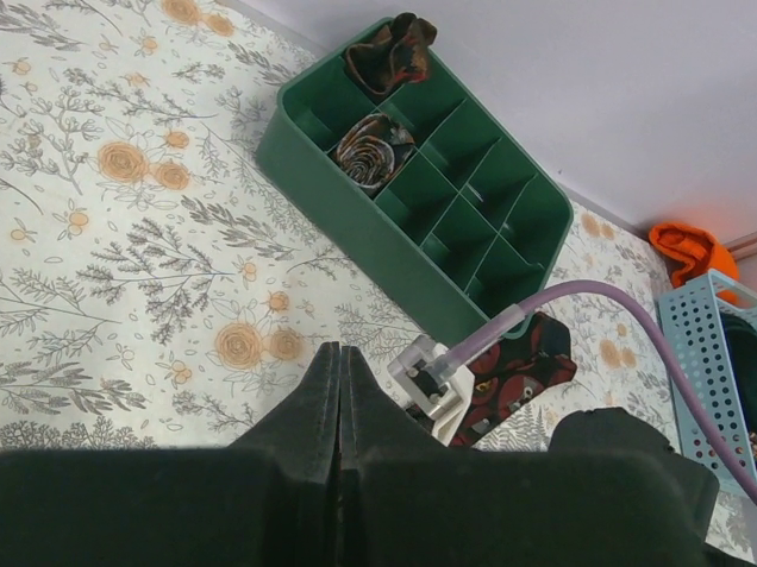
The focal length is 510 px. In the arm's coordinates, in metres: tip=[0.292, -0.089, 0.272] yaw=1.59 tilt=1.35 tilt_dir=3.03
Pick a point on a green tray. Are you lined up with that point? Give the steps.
Green tray: at (455, 237)
Spot straight below the gripper: (163, 458)
Error right in the image: about 0.263 m
Error up in the image: about 0.244 m
Image right, in the arm's axes = (cos(yaw), sin(yaw)) = (cos(1.59), sin(1.59)) = (-0.019, 1.000)
Image up, in the arm's axes = (-sin(yaw), cos(yaw)) = (-1.000, -0.019)
Move = error right * image right + error up * image up = 0.263 * (-0.019, 1.000) + 0.244 * (-1.000, -0.019) = (-0.249, 0.258) m
Goal = tip + move = (0.292, -0.089) + (-0.249, 0.258) = (0.043, 0.169) m
Length of the move = sqrt((-0.249)^2 + 0.258^2) = 0.359 m
Lined up (within 0.02 m)? 0.359 >= 0.02, so no
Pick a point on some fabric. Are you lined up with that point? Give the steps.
Fabric: at (388, 60)
Spot straight below the gripper: (163, 458)
Error right in the image: about 0.136 m
Error up in the image: about 0.370 m
Image right, in the arm's axes = (cos(yaw), sin(yaw)) = (cos(1.59), sin(1.59)) = (-0.019, 1.000)
Image up, in the arm's axes = (-sin(yaw), cos(yaw)) = (-1.000, -0.019)
Move = error right * image right + error up * image up = 0.136 * (-0.019, 1.000) + 0.370 * (-1.000, -0.019) = (-0.373, 0.129) m
Goal = tip + move = (0.292, -0.089) + (-0.373, 0.129) = (-0.081, 0.040) m
Length of the move = sqrt((-0.373)^2 + 0.129^2) = 0.395 m
Lined up (within 0.02 m)? 0.395 >= 0.02, so no
